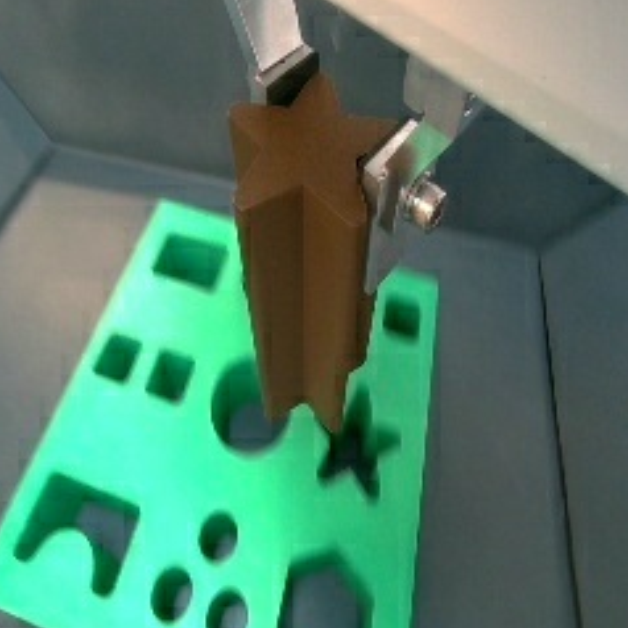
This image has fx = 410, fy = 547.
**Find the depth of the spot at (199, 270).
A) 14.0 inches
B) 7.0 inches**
A) 14.0 inches

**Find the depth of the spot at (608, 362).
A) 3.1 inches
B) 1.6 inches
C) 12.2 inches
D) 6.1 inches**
C) 12.2 inches

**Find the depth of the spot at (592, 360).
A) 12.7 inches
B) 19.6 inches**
A) 12.7 inches

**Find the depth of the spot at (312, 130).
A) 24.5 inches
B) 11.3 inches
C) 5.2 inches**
C) 5.2 inches

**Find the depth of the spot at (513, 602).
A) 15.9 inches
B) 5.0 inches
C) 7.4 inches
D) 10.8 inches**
D) 10.8 inches

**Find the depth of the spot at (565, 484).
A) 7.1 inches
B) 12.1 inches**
B) 12.1 inches

